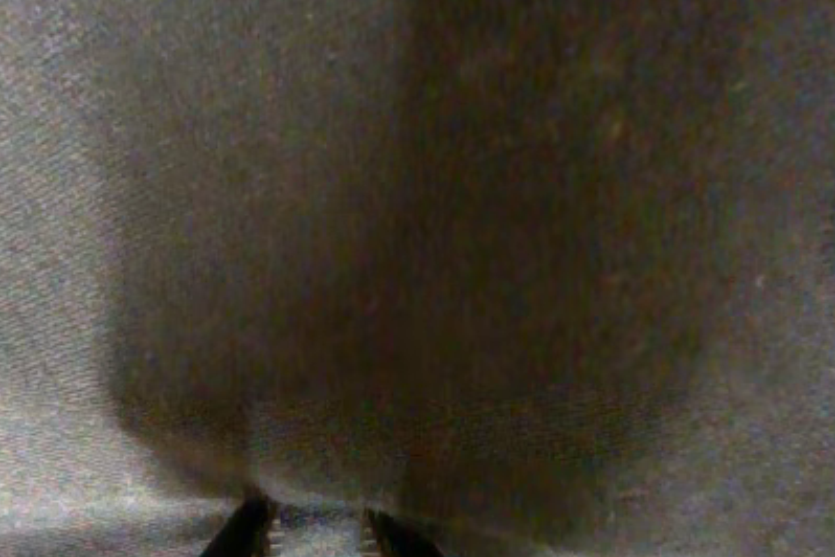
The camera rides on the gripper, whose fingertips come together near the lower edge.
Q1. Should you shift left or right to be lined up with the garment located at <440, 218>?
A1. Right.

